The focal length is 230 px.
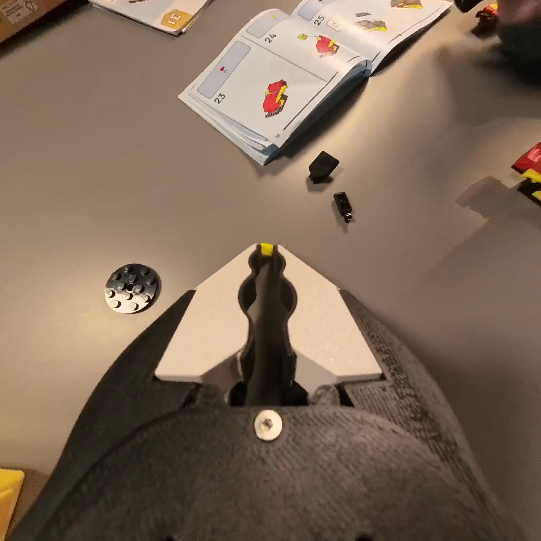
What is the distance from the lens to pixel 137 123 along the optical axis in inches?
7.31

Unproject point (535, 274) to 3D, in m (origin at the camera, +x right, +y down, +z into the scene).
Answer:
(0.175, 0.003, 0.150)

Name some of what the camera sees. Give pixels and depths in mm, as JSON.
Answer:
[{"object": "round studded plate", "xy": [132, 289], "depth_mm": 144}, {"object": "small black clip plate", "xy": [342, 202], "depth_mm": 160}, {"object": "table", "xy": [88, 181], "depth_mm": 170}]

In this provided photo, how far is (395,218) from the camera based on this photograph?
0.16 meters

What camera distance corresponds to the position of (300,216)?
163mm

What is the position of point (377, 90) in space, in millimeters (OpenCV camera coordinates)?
(93, -157, 198)

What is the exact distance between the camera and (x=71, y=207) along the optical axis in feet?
0.54

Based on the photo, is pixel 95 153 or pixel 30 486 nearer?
pixel 30 486

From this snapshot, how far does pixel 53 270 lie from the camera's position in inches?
5.89

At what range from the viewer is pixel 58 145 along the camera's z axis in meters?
0.18

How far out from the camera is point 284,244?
6.17 inches

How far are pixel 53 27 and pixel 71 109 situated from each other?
11.1 cm

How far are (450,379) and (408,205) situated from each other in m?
0.12

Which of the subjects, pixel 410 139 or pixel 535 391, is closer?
pixel 535 391

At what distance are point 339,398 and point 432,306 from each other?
119mm

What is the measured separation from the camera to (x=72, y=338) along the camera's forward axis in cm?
13.8

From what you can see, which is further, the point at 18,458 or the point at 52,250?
the point at 52,250

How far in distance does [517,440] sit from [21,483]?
0.849 feet
